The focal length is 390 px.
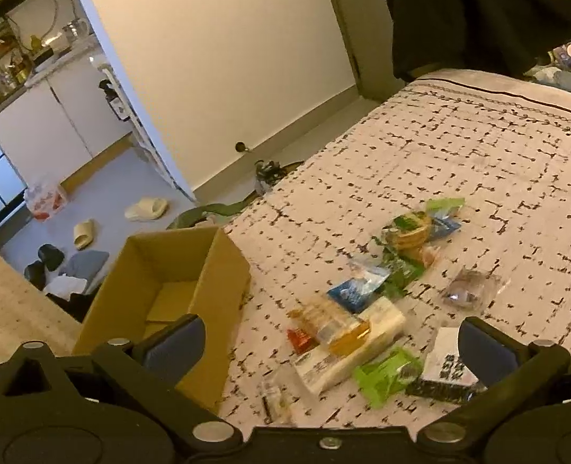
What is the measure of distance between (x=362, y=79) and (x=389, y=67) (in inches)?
8.45

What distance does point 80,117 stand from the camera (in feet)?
7.25

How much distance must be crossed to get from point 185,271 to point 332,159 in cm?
28.4

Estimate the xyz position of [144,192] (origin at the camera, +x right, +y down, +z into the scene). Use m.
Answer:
(-0.690, -0.190, 1.846)

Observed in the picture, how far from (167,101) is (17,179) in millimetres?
1989

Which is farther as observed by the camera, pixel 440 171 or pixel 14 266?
pixel 14 266

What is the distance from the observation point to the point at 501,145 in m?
0.48

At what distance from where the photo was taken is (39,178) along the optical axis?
86.16 inches

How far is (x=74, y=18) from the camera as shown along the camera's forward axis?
7.375 ft

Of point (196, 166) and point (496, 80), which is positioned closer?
point (496, 80)

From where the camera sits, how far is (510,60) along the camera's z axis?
569mm

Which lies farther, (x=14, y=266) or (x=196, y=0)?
(x=14, y=266)

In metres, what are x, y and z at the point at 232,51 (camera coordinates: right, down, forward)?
(-0.217, -0.684, 1.398)

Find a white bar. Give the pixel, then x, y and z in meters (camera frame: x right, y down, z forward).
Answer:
[327,373], at (0.035, 0.127, 0.337)

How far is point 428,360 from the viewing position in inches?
11.86

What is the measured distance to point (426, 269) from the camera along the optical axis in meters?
0.41

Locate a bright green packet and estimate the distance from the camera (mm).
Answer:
(385, 374), 311 mm

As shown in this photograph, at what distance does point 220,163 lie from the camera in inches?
61.95

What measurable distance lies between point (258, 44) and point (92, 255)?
1.13 m
